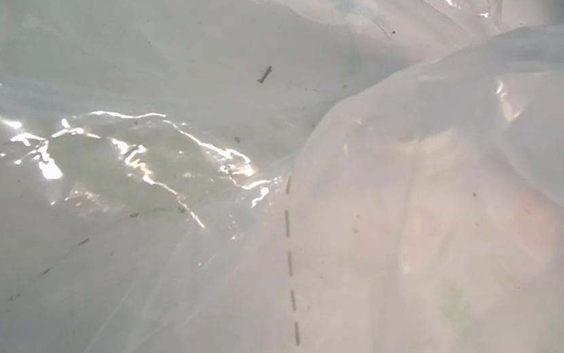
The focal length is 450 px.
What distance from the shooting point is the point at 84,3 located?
0.26 metres

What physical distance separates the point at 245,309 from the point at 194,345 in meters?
0.03

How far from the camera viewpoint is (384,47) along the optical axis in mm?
305

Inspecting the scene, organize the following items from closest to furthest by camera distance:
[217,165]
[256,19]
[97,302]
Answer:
1. [97,302]
2. [217,165]
3. [256,19]

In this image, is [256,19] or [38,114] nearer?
[38,114]

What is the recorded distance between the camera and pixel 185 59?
263mm

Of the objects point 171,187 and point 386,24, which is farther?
point 386,24

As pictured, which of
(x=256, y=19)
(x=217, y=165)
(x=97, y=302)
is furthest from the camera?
(x=256, y=19)

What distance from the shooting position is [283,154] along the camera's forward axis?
257mm

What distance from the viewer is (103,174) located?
23.3 cm

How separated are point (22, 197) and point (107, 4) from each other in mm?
104

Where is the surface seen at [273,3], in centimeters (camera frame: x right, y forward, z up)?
(-0.4, 29.1, 10.4)

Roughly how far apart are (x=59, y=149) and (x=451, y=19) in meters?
0.27

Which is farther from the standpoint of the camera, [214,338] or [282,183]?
[282,183]

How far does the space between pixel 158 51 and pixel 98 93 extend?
37 mm

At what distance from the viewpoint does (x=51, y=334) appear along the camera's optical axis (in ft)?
0.69

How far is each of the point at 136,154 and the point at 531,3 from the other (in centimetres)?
35.8

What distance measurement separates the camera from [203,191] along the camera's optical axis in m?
0.24

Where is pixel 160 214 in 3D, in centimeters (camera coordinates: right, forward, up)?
(-5.4, 23.3, -1.6)

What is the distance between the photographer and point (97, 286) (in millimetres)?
218

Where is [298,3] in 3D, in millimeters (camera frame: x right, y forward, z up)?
(12, 297, 107)

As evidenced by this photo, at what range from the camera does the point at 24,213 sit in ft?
0.73

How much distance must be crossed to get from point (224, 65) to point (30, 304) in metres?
0.14
